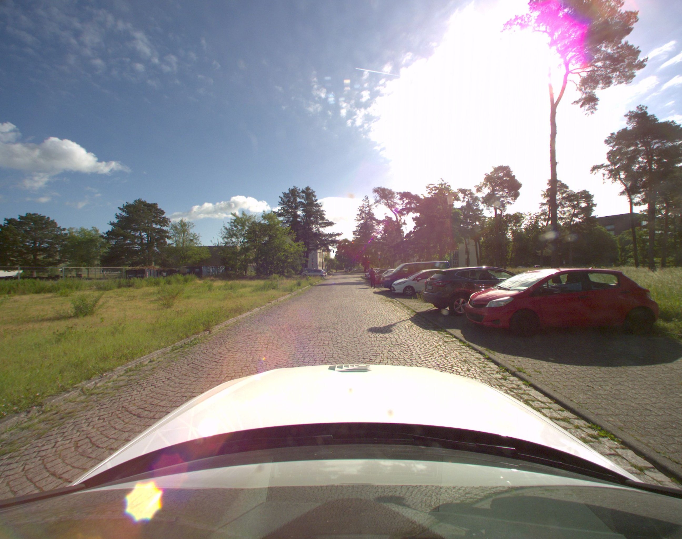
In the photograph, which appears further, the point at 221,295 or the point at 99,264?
the point at 99,264

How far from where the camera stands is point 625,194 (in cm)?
3665

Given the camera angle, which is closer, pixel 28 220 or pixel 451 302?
pixel 451 302

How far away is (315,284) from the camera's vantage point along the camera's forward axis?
26718 millimetres

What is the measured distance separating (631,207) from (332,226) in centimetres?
5381

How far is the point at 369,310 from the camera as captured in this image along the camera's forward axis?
30.3 ft

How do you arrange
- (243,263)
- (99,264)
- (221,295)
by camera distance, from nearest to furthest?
1. (221,295)
2. (243,263)
3. (99,264)

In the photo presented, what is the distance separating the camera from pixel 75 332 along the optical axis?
5.82 meters

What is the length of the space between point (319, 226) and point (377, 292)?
45356mm

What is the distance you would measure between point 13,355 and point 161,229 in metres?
75.1

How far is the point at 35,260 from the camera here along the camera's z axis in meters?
63.3

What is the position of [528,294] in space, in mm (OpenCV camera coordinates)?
(4127, 597, 5772)

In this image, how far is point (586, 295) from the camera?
18.7ft

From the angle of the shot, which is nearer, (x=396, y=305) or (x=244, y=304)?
(x=244, y=304)

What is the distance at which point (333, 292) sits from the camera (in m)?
16.8

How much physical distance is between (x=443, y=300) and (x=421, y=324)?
1.67 metres

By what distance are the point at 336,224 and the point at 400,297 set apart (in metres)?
50.2

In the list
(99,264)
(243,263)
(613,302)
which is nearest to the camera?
(613,302)

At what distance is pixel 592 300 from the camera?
224 inches

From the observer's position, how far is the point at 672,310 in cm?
629

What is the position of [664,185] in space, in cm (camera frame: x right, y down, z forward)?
(3817, -969, 3059)

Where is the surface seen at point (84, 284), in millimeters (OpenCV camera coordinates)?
(-18225, 1162, 17800)

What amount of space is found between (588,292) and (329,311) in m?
6.99
